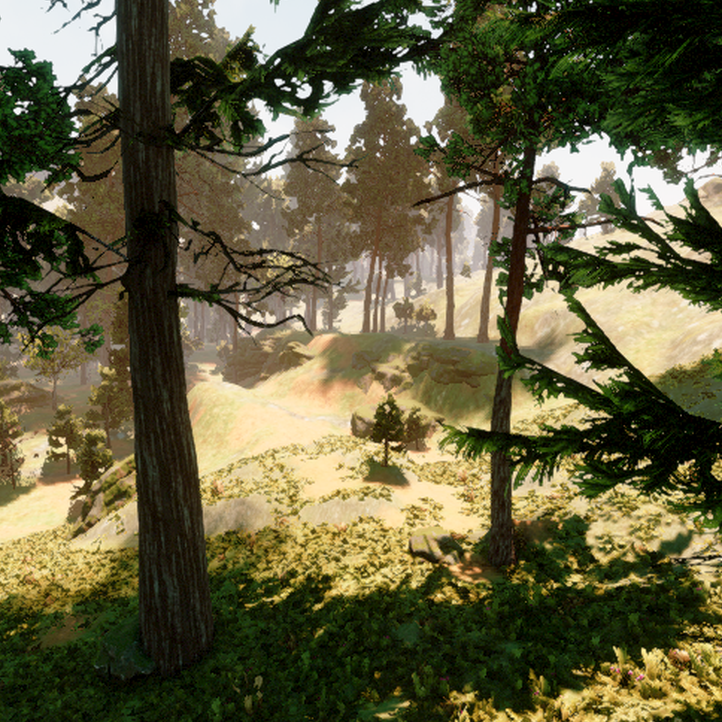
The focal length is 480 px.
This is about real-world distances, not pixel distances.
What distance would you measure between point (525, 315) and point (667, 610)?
152ft

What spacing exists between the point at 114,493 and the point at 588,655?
26.0m

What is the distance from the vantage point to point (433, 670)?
999 centimetres

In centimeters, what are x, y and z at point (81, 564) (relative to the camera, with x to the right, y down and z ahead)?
(-1313, 941, 2257)

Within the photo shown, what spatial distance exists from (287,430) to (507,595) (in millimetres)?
30046

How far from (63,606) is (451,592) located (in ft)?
47.5

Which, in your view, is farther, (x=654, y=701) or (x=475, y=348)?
(x=475, y=348)

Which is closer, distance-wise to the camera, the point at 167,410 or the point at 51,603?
the point at 167,410

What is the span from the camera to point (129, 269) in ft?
32.4

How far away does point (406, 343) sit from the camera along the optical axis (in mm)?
51751

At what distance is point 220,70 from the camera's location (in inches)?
599

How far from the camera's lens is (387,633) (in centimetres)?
1332

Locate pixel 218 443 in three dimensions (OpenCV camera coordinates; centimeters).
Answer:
(-1262, 708, 4209)

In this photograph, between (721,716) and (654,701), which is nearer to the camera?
(721,716)

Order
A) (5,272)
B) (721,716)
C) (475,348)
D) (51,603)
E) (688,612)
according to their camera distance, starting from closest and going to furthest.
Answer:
(721,716)
(688,612)
(5,272)
(51,603)
(475,348)

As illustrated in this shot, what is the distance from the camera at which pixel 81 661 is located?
14.8m

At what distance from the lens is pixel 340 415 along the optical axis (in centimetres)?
4726

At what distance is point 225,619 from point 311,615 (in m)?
2.77

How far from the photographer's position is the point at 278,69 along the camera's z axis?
41.4ft

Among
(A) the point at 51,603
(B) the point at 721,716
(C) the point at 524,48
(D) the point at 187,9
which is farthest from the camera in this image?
(D) the point at 187,9

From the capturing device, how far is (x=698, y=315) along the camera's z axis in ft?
131

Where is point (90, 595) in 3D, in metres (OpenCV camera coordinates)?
(-10.56, 9.03, 18.87)

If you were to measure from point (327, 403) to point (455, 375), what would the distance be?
1338 cm
